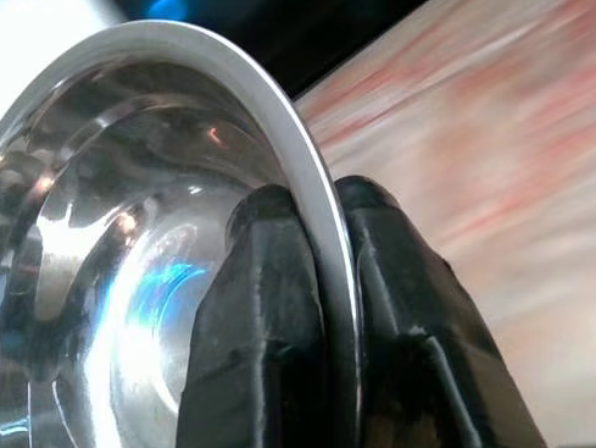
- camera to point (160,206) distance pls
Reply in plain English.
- Approximately 14.5 cm.
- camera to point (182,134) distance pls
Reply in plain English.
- Approximately 12.9 cm.
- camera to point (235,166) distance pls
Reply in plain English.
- Approximately 12.6 cm.
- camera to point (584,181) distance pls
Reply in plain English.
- Approximately 26.8 cm.
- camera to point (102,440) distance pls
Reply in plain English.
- Approximately 14.0 cm.
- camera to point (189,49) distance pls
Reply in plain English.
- Approximately 9.5 cm.
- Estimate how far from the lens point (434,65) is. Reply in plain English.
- Approximately 57.2 cm.
